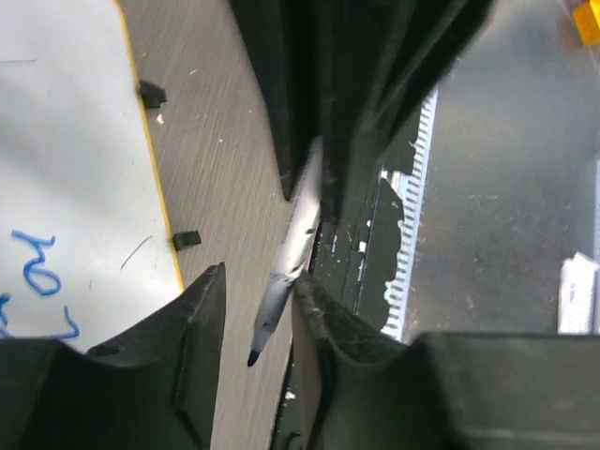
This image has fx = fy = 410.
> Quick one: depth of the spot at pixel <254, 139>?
16.9 inches
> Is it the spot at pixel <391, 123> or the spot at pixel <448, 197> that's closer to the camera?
the spot at pixel <391, 123>
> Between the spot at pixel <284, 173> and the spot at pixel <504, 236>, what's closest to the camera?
the spot at pixel <284, 173>
